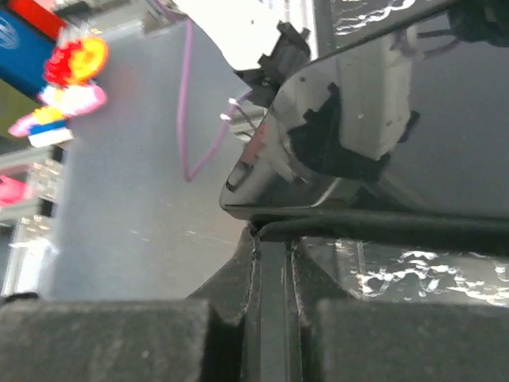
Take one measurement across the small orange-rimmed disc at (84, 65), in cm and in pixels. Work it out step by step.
Actual size ≈ 10.1 cm
Edges: (75, 84), (98, 38)
Size in the image = √((98 − 75)² + (84 − 38)²) = 51 px
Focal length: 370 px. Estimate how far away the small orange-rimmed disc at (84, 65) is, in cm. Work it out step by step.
Distance = focal length × actual size ÷ size in the image = 370 × 10.1 ÷ 51 = 73.3 cm
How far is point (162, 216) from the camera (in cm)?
57.3
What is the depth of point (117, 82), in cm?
71.7
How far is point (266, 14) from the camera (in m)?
0.401
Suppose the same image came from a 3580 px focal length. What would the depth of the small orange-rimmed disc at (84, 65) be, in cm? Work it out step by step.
Distance = focal length × actual size ÷ size in the image = 3580 × 10.1 ÷ 51 = 709.0 cm
